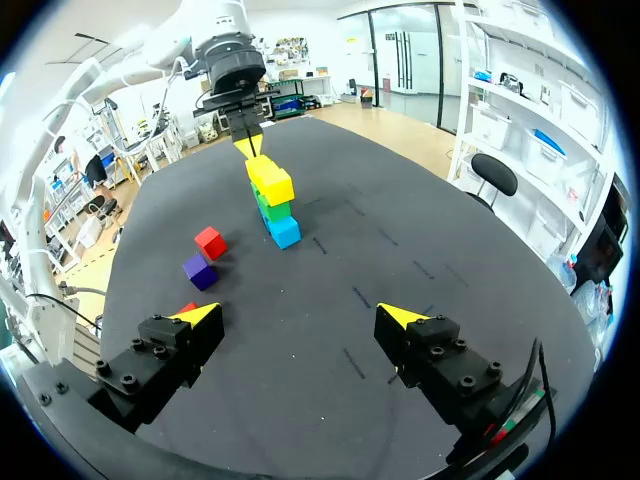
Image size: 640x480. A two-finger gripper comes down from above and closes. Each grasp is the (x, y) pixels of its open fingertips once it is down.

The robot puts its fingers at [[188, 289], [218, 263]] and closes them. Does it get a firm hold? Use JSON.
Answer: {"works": true}

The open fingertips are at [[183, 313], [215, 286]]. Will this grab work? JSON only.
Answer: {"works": false, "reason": "misses"}

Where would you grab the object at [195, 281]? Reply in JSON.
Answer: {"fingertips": [[188, 287], [218, 264]]}

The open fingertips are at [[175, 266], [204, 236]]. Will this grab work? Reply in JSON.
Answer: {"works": false, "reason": "misses"}

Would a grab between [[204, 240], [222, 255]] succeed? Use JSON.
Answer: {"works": true}

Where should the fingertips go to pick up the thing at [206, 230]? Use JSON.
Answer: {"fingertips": [[191, 252], [238, 241]]}

